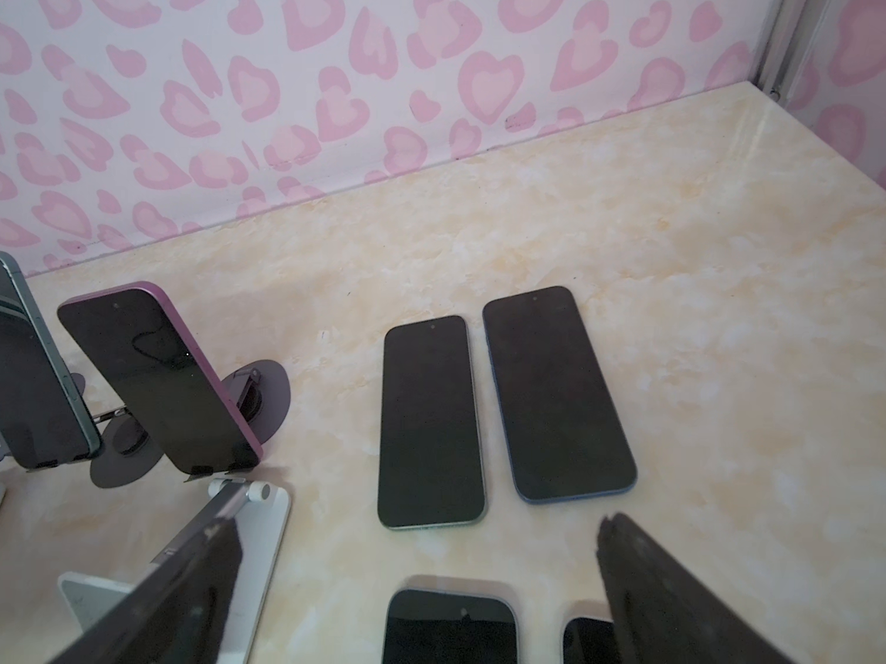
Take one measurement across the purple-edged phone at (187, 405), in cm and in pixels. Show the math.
Actual size ≈ 14.7 cm
Opposite edges: (100, 291), (237, 470)
Apparent size = √((237 - 100)² + (470 - 291)²) = 225 px
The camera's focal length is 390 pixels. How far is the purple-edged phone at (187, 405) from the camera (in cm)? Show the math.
Depth = focal length · actual size / apparent size = 390 · 14.7 / 225 = 25.5 cm
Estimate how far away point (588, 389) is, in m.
0.262
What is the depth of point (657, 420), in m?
0.248
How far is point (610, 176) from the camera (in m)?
0.388
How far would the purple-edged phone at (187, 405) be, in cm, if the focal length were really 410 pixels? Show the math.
Depth = focal length · actual size / apparent size = 410 · 14.7 / 225 = 26.8 cm
